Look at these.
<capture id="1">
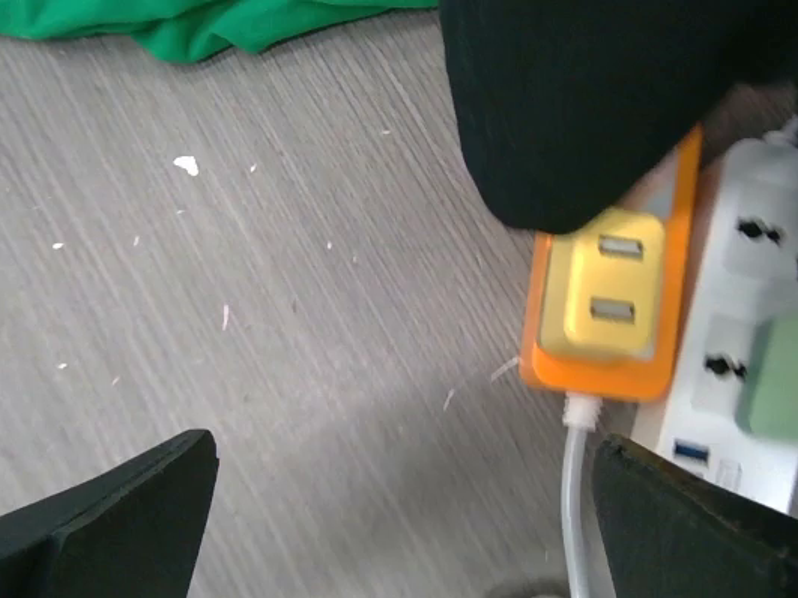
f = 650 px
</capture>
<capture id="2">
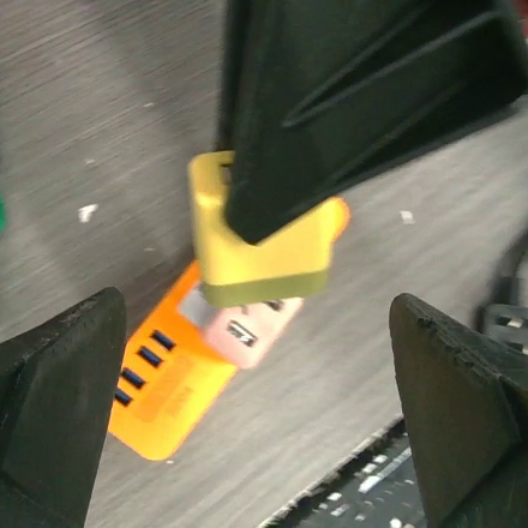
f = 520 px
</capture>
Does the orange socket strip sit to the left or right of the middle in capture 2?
Left

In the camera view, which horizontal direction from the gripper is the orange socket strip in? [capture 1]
Right

